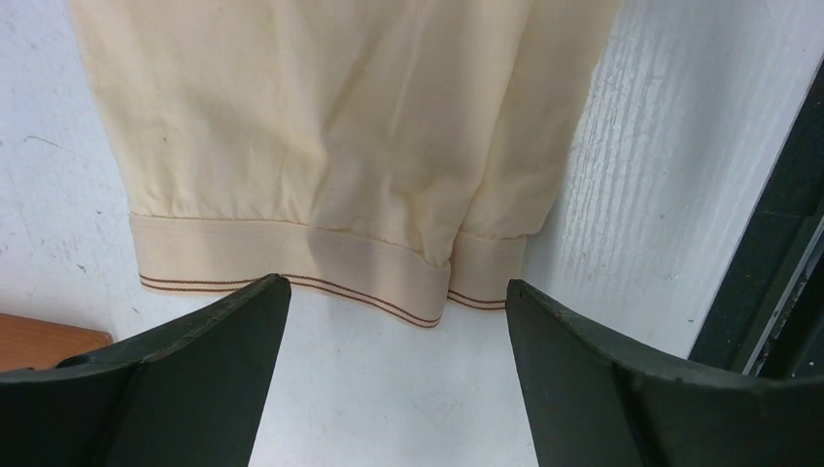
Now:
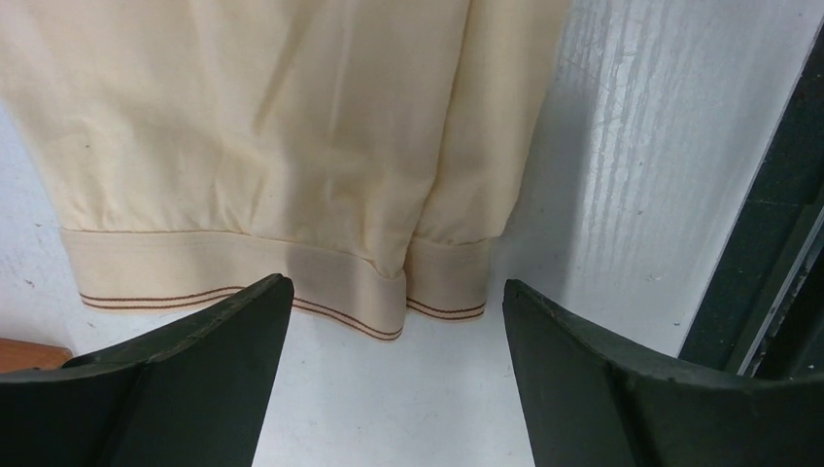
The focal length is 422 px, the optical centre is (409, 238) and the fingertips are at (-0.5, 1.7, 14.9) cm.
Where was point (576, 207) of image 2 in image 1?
[605, 211]
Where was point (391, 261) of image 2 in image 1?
[439, 252]
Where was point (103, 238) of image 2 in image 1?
[170, 224]
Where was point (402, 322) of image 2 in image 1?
[441, 311]
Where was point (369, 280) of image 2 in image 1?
[416, 270]
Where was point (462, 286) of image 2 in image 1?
[500, 278]
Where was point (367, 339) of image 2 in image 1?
[407, 326]
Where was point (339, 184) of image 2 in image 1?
[396, 181]
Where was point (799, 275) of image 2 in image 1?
[799, 281]
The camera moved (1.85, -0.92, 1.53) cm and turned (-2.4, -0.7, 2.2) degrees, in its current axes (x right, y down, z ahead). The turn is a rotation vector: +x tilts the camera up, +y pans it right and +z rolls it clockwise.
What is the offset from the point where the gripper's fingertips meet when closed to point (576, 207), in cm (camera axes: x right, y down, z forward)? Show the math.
Same point in image 1: (605, 211)
Lens distortion: small
Without the rotation = (605, 211) rotated by (2.4, 0.7, -2.2) degrees = (611, 185)
Parallax in x = 611 − 576 = 35 px
Pixels from centre = 611 − 409 = 202 px
Depth = (focal length × move right − pixels from centre × move ahead) / parallax = (422 × 1.85 − 202 × 1.53) / 35 = (780.7 − 309.06) / 35 = 471.64 / 35 = 13.5 cm
Right of the camera = (x − centre x) × depth / focal length = (576 − 409) × 13.5 / 422 = 5.3 cm
Down from the camera = (y − centre y) × depth / focal length = (207 − 238) × 13.5 / 422 = -1.0 cm
Offset = (right, down, depth) − fingertips = (5.3, -1.0, 13.5) − (-0.5, 1.7, 14.9) = (5.8, -2.7, -1.4) cm
Between the fingers? no
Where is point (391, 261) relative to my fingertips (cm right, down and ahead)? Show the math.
Same point in image 1: (439, 252)
Lens distortion: small
Without the rotation = (439, 252) rotated by (2.4, 0.7, -2.2) degrees = (444, 233)
Parallax in x = 444 − 391 = 53 px
Pixels from centre = 444 − 409 = 35 px
Depth = (focal length × move right − pixels from centre × move ahead) / parallax = (422 × 1.85 − 35 × 1.53) / 53 = (780.7 − 53.55) / 53 = 727.15 / 53 = 13.7 cm
Right of the camera = (x − centre x) × depth / focal length = (391 − 409) × 13.7 / 422 = -0.6 cm
Down from the camera = (y − centre y) × depth / focal length = (261 − 238) × 13.7 / 422 = 0.7 cm
Offset = (right, down, depth) − fingertips = (-0.6, 0.7, 13.7) − (-0.5, 1.7, 14.9) = (-0.1, -1.0, -1.2) cm
Between the fingers? maybe
